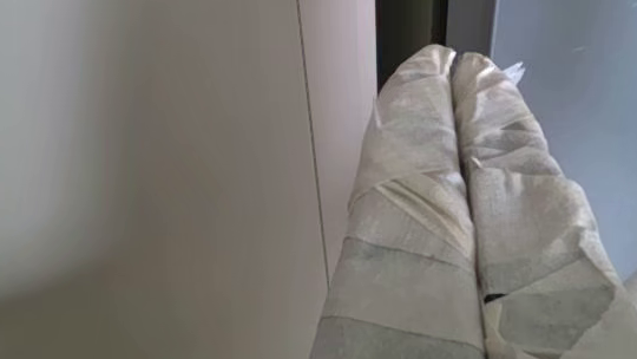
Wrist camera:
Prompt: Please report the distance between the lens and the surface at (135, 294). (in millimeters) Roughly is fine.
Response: 590 millimeters

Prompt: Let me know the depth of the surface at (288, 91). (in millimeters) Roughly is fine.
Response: 565 millimeters

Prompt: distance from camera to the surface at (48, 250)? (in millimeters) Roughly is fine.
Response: 509 millimeters

